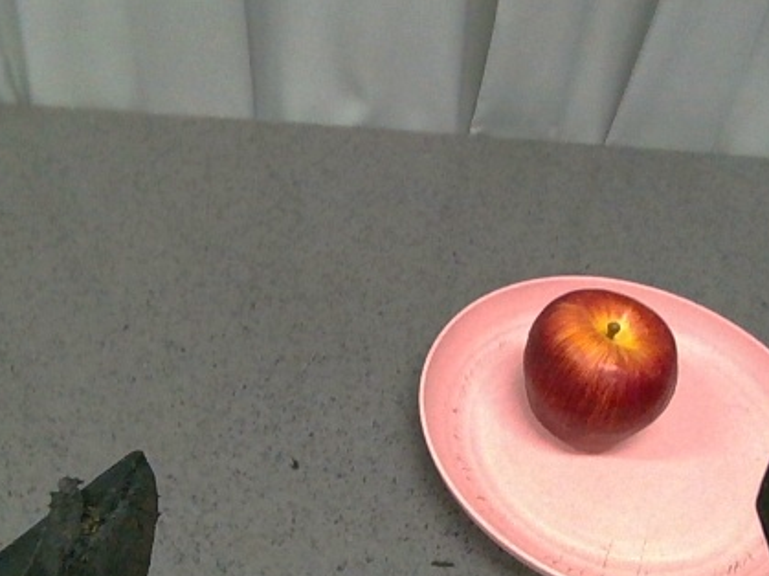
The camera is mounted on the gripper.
what's the in-plane offset to the plate at (x=657, y=527) from the tool tip's line
Answer in meters. Format: JSON Use signs: + is right and up.
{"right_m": 0.133, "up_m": -0.202}
What distance along the pointing axis separates the jaws from the plate at (x=657, y=527) (meters)? Format: JSON
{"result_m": 0.199}
